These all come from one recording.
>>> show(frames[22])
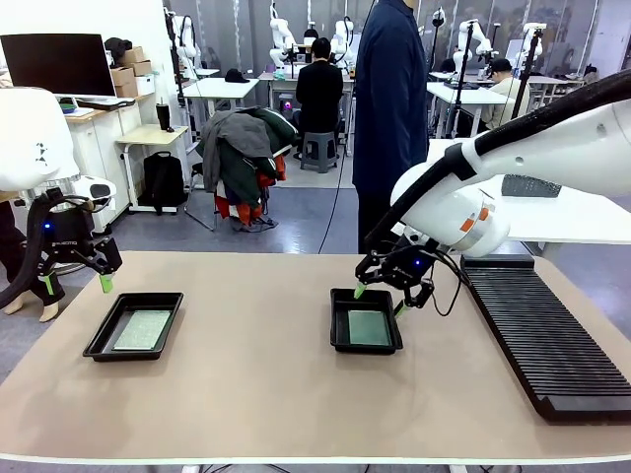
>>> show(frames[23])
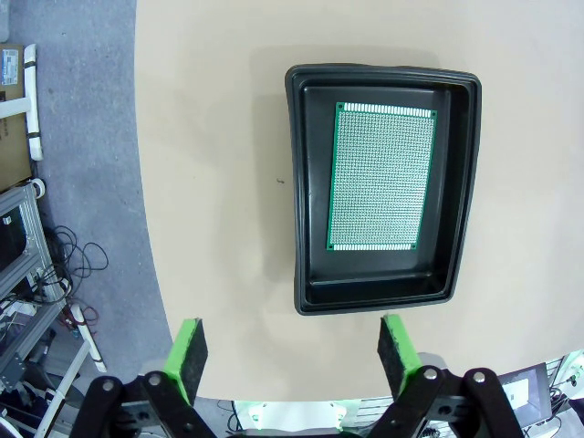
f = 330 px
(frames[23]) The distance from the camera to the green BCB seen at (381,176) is twenty-five centimetres.
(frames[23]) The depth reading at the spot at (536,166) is twenty-five centimetres.
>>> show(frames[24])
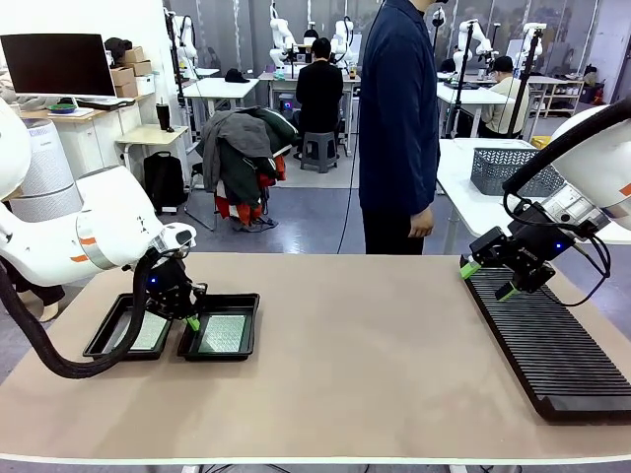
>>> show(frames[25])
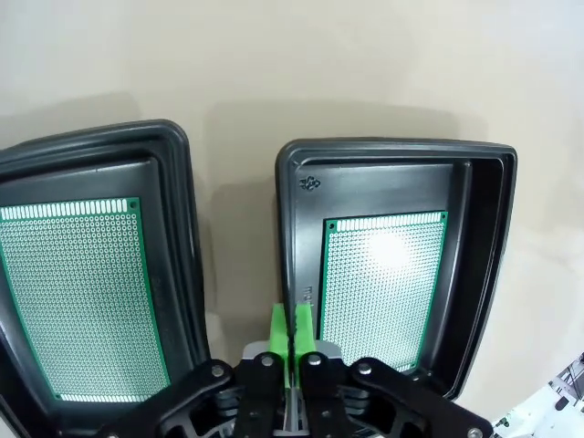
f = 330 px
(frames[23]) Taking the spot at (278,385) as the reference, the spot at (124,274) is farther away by ninety-five centimetres.
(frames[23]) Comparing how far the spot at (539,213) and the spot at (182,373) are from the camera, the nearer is the spot at (182,373).
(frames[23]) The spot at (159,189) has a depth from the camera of twenty-five centimetres.
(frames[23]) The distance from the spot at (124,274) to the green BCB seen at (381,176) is one hundred thirty-five centimetres.
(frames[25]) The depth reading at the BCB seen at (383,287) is seventeen centimetres.
